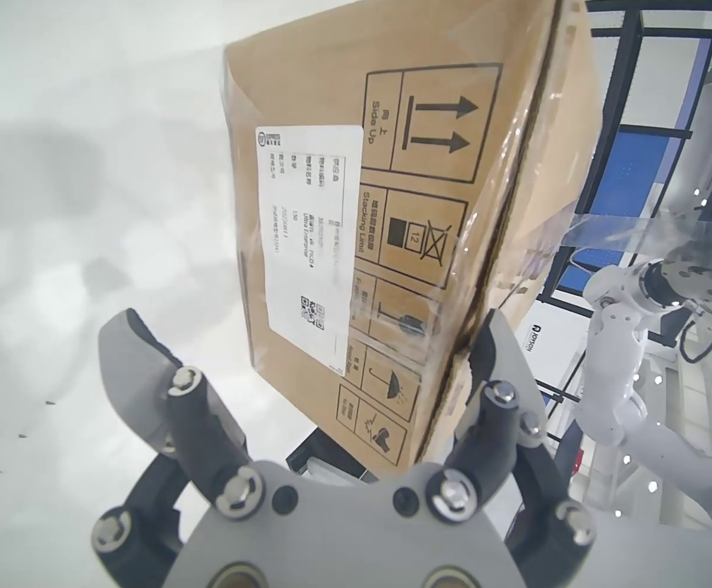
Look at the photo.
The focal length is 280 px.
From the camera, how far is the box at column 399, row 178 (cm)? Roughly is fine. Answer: 10
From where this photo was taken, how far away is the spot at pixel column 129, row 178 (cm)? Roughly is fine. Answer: 13
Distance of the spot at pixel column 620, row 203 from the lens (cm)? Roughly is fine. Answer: 199
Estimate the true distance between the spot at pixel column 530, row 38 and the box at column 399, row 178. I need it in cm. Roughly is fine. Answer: 5
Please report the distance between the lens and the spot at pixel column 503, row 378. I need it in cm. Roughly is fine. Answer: 9
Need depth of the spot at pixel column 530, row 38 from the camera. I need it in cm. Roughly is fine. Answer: 7
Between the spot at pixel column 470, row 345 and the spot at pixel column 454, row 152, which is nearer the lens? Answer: spot at pixel column 454, row 152
